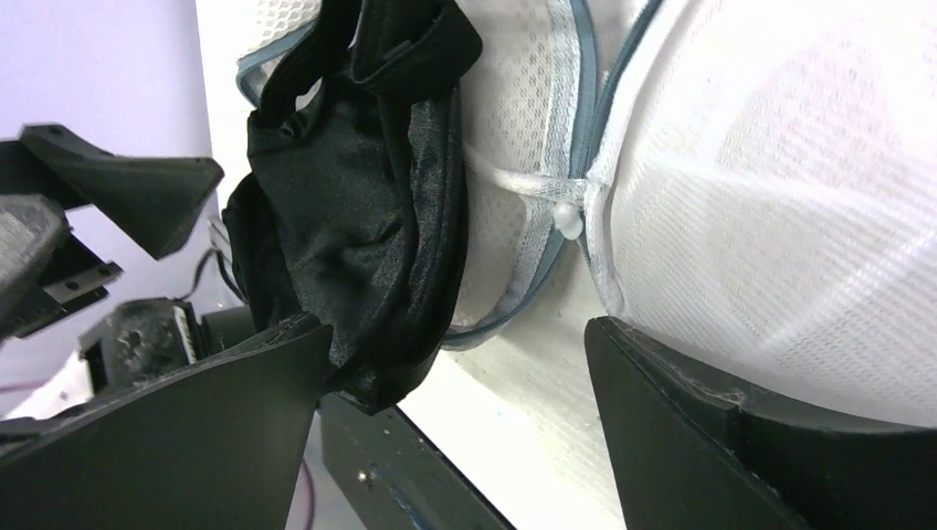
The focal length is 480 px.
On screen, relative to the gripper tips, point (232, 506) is lower.
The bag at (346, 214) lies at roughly 203 mm from the camera.
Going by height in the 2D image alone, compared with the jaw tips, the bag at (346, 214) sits higher.
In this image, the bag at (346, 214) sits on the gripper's left.
